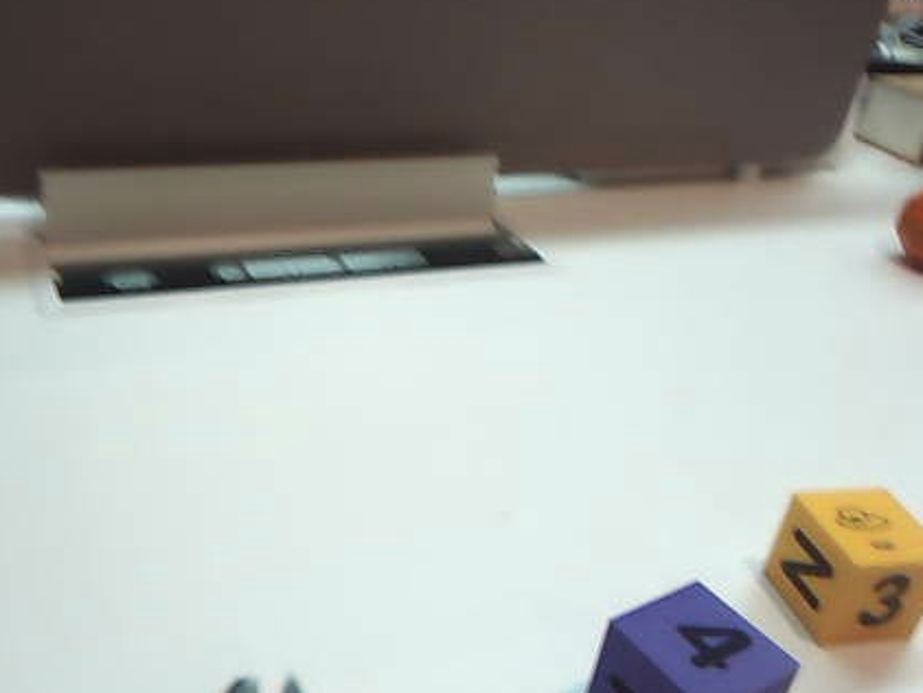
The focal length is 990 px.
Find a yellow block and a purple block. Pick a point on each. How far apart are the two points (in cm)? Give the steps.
Yellow block: pixel (858, 569), depth ~ 42.9 cm
Purple block: pixel (687, 685), depth ~ 35.8 cm
Gap across the image ~ 9.9 cm
Depth gap = 42.9 - 35.8 = 7.1 cm
Straight-line distance = sqrt(gap across the image**2 + depth gap**2) = sqrt(9.9**2 + 7.1**2) = 12.2 cm
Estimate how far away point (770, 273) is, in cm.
81.7
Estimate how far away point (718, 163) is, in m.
0.985
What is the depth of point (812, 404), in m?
0.639
